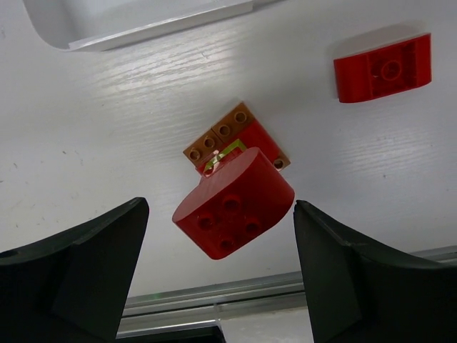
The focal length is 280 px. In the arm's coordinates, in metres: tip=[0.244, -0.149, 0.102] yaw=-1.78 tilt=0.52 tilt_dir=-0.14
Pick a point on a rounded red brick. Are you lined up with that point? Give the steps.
Rounded red brick: at (233, 203)
Where the gripper would land: (217, 205)
Error right in the picture ≈ 0.009 m
Error up in the picture ≈ 0.007 m
Picture right, in the arm's axes = (cos(yaw), sin(yaw)) = (cos(-1.78), sin(-1.78)) = (-0.208, -0.978)
Picture up, in the arm's axes = (-sin(yaw), cos(yaw)) = (0.978, -0.208)
Move = error right · picture right + error up · picture up = 0.009 · (-0.208, -0.978) + 0.007 · (0.978, -0.208) = (0.005, -0.010) m
New position = tip + move = (0.244, -0.149) + (0.005, -0.010) = (0.249, -0.159) m
Length of the move = √(0.005² + (-0.010)²) = 0.011 m
Lined up (within 0.02 m)? 0.011 < 0.02, so yes
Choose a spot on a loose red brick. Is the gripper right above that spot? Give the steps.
Loose red brick: at (383, 68)
Where the gripper would land: (217, 205)
Error right in the picture ≈ 0.106 m
Error up in the picture ≈ 0.069 m
Picture right, in the arm's axes = (cos(yaw), sin(yaw)) = (cos(-1.78), sin(-1.78)) = (-0.208, -0.978)
Picture up, in the arm's axes = (-sin(yaw), cos(yaw)) = (0.978, -0.208)
Move = error right · picture right + error up · picture up = 0.106 · (-0.208, -0.978) + 0.069 · (0.978, -0.208) = (0.045, -0.118) m
New position = tip + move = (0.244, -0.149) + (0.045, -0.118) = (0.289, -0.267) m
Length of the move = √(0.045² + (-0.118)²) = 0.126 m
Lined up (within 0.02 m)? 0.126 ≥ 0.02, so no
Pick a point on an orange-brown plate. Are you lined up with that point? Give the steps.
Orange-brown plate: at (214, 139)
Where the gripper would land: (217, 205)
Error right in the picture ≈ -0.010 m
Error up in the picture ≈ 0.013 m
Picture right, in the arm's axes = (cos(yaw), sin(yaw)) = (cos(-1.78), sin(-1.78)) = (-0.208, -0.978)
Picture up, in the arm's axes = (-sin(yaw), cos(yaw)) = (0.978, -0.208)
Move = error right · picture right + error up · picture up = -0.010 · (-0.208, -0.978) + 0.013 · (0.978, -0.208) = (0.015, 0.007) m
New position = tip + move = (0.244, -0.149) + (0.015, 0.007) = (0.259, -0.142) m
Length of the move = √(0.015² + 0.007²) = 0.017 m
Lined up (within 0.02 m)? 0.017 < 0.02, so yes
